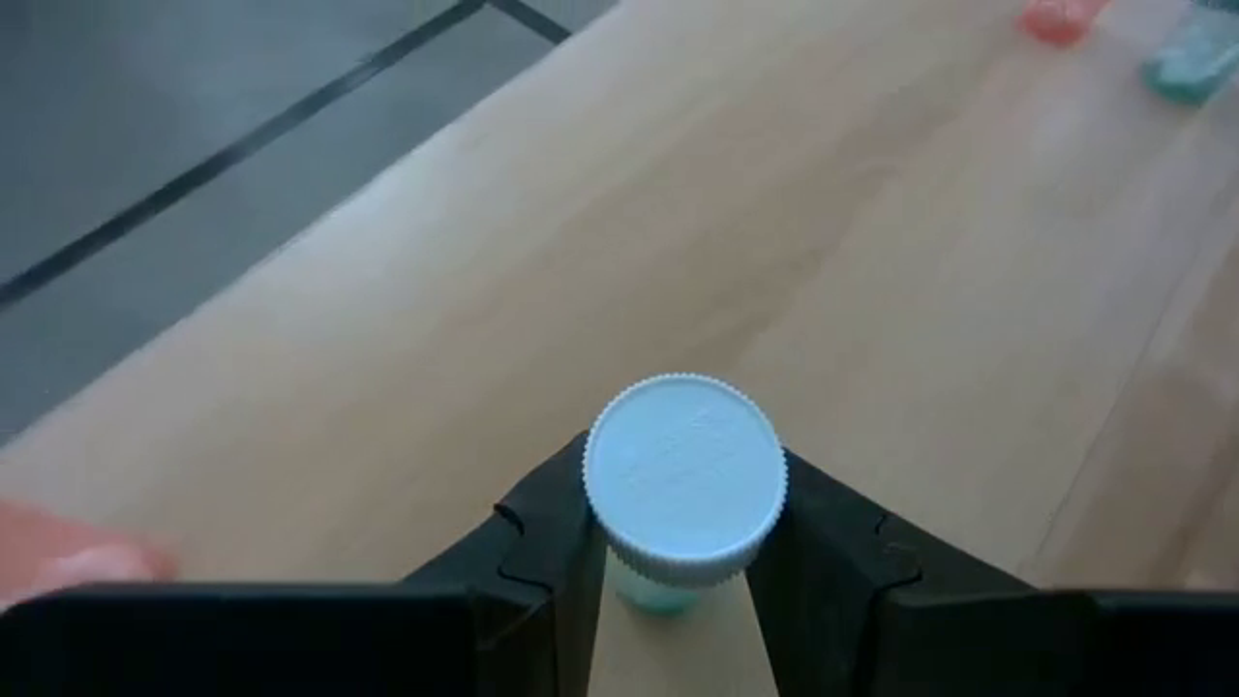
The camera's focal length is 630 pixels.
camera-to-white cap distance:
8.0 centimetres
